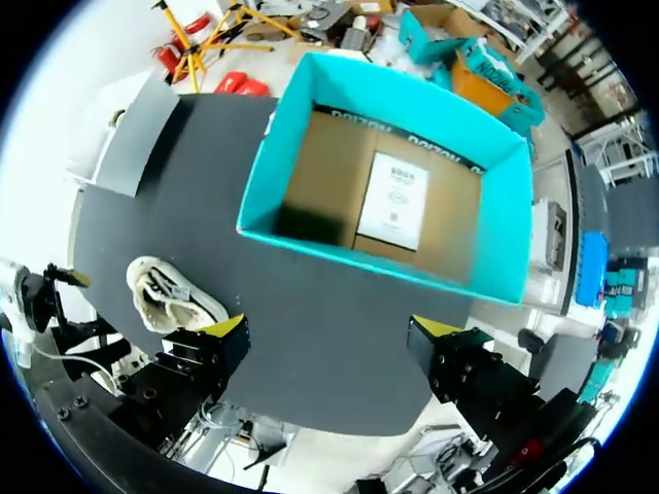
1. So how far away from us is the white label at (393,201) in this picture, in inches? Number only.
14.9
2. What is the true 3D distance from the surface at (384,219) to the surface at (263,106), in inches? Number only.
13.6
3. Report the depth value at the surface at (372,104). Report lengths in inches. Number only.
12.5
4. How far is the surface at (178,242) from me, looking through this camera, in inches? Number only.
14.3
5. What's the range from the camera to the surface at (384,219), in inches? Number only.
14.8
6. Depth to the surface at (226,217), please. Report lengths in inches. Number only.
14.5
7. the depth at the surface at (392,413), in inches? Number only.
14.4
